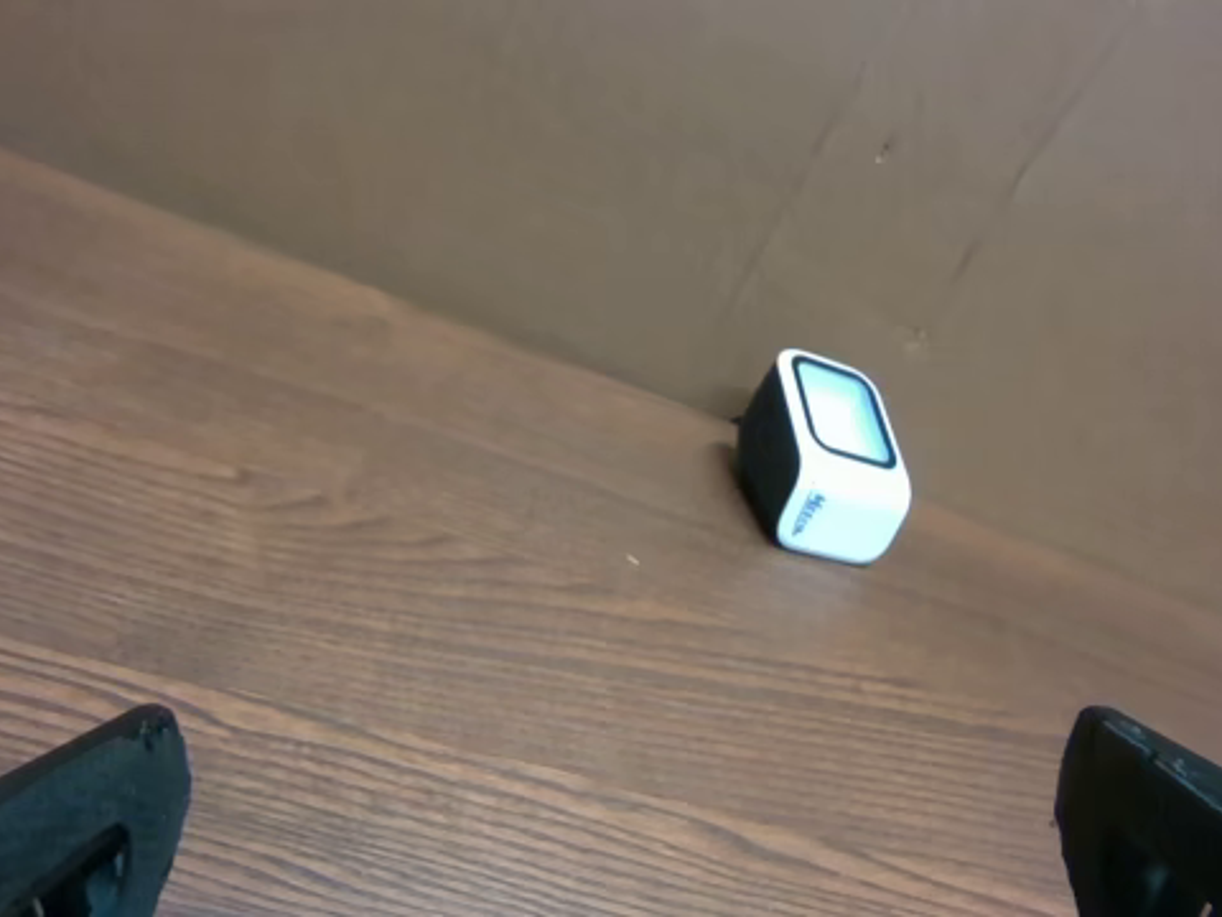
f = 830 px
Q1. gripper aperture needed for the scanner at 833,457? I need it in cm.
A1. 11.9

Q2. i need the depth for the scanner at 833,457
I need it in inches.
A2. 20.3

